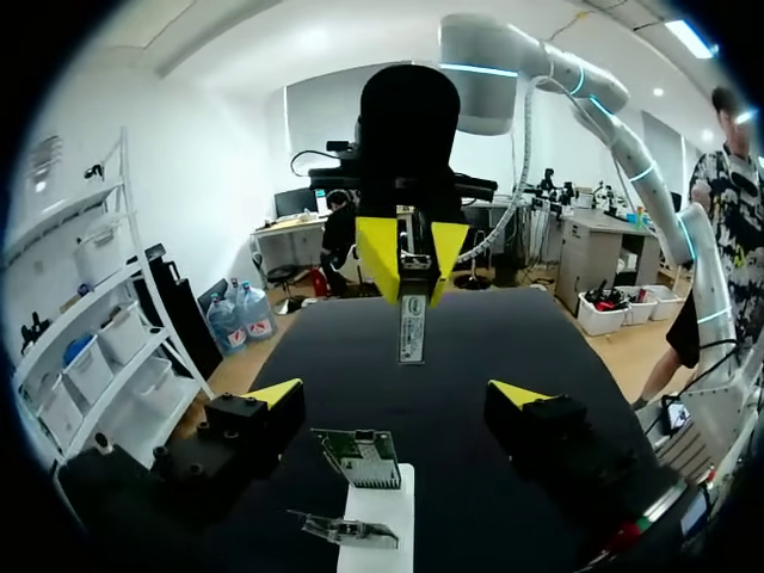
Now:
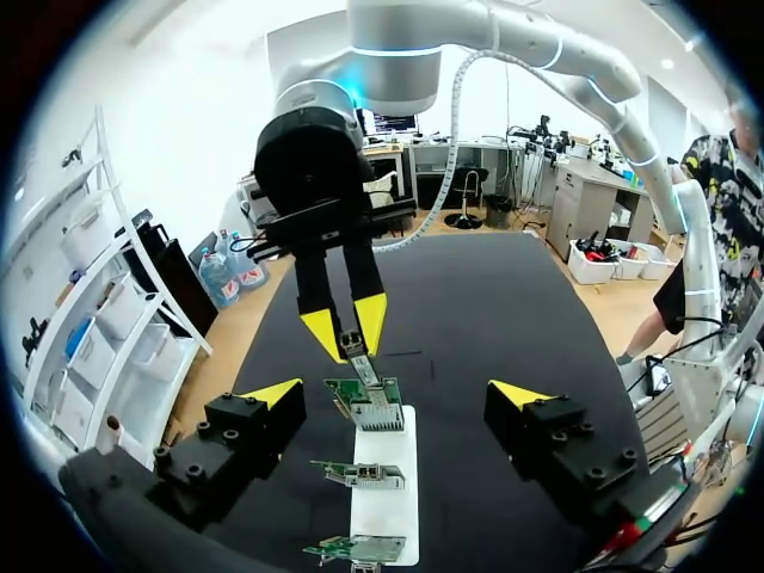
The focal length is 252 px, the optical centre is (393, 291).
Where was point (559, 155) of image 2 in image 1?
[564, 208]
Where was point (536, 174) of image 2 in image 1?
[543, 231]
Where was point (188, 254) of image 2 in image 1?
[197, 297]
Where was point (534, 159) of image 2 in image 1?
[540, 215]
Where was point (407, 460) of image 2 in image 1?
[402, 514]
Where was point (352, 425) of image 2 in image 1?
[344, 479]
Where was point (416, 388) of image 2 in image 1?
[416, 446]
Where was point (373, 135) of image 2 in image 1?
hidden
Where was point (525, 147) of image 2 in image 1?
[532, 203]
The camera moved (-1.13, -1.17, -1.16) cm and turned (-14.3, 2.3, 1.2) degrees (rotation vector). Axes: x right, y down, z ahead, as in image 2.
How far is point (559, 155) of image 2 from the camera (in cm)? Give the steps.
Match in image 1: (564, 208)
Lens distortion: too large to triangulate
Depth ≈ 147.1 cm
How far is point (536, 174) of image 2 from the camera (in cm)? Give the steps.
Match in image 1: (543, 231)
Lens distortion: too large to triangulate
Depth ≈ 212.1 cm
